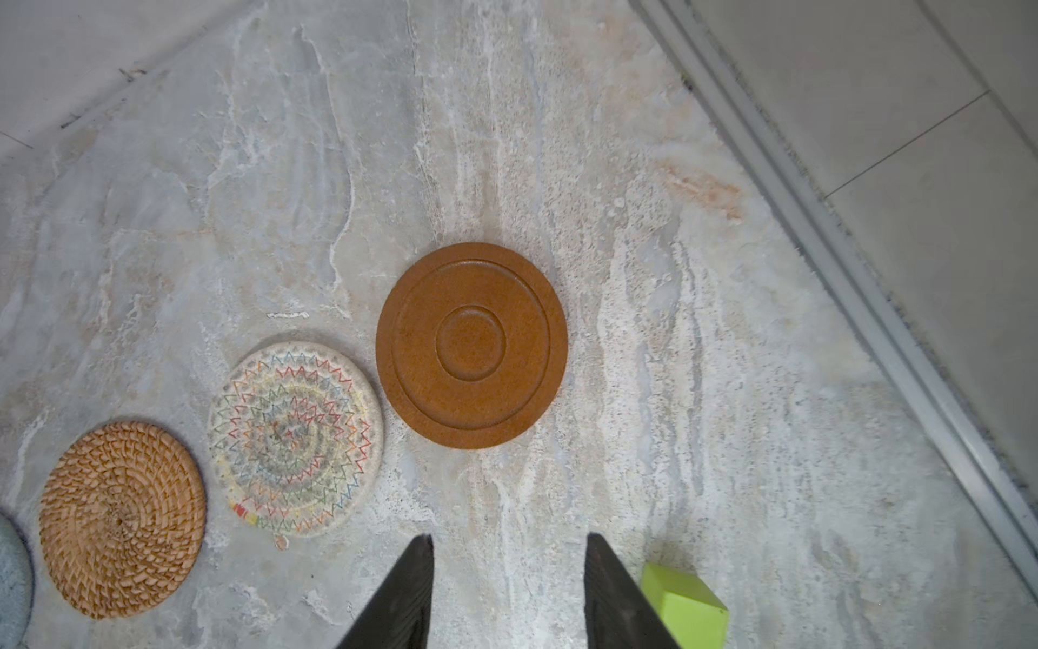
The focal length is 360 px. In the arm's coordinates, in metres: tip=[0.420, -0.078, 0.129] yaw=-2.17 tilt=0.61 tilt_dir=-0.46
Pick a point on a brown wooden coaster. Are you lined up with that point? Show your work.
Brown wooden coaster: at (470, 343)
Spot straight below the gripper: (524, 468)
Offset right in the image ≈ -0.032 m
Offset up in the image ≈ 0.066 m
Image right, in the arm's axes = (cos(yaw), sin(yaw)) = (cos(-2.17), sin(-2.17)) = (-0.564, -0.826)
Image up, in the arm's axes = (-sin(yaw), cos(yaw)) = (0.826, -0.564)
Move = offset right × image right + offset up × image up = -0.032 × (-0.564, -0.826) + 0.066 × (0.826, -0.564) = (0.073, -0.011) m
Target = tip + move = (0.420, -0.078) + (0.073, -0.011) = (0.493, -0.089) m
Distance to move = √(0.073² + (-0.011)²) = 0.074 m
Lined up (within 0.02 m)? 0.074 ≥ 0.02, so no
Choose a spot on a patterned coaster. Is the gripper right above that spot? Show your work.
Patterned coaster: at (297, 415)
Spot straight below the gripper: (524, 468)
Offset right in the image ≈ -0.134 m
Offset up in the image ≈ 0.026 m
Image right, in the arm's axes = (cos(yaw), sin(yaw)) = (cos(-2.17), sin(-2.17)) = (-0.564, -0.826)
Image up, in the arm's axes = (-sin(yaw), cos(yaw)) = (0.826, -0.564)
Move = offset right × image right + offset up × image up = -0.134 × (-0.564, -0.826) + 0.026 × (0.826, -0.564) = (0.097, 0.096) m
Target = tip + move = (0.420, -0.078) + (0.097, 0.096) = (0.517, 0.018) m
Distance to move = √(0.097² + 0.096²) = 0.136 m
Lined up (within 0.02 m)? 0.136 ≥ 0.02, so no
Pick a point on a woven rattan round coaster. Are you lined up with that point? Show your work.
Woven rattan round coaster: at (124, 494)
Spot straight below the gripper: (524, 468)
Offset right in the image ≈ -0.242 m
Offset up in the image ≈ -0.019 m
Image right, in the arm's axes = (cos(yaw), sin(yaw)) = (cos(-2.17), sin(-2.17)) = (-0.564, -0.826)
Image up, in the arm's axes = (-sin(yaw), cos(yaw)) = (0.826, -0.564)
Move = offset right × image right + offset up × image up = -0.242 × (-0.564, -0.826) + (-0.019) × (0.826, -0.564) = (0.121, 0.211) m
Target = tip + move = (0.420, -0.078) + (0.121, 0.211) = (0.541, 0.133) m
Distance to move = √(0.121² + 0.211²) = 0.243 m
Lined up (within 0.02 m)? 0.243 ≥ 0.02, so no
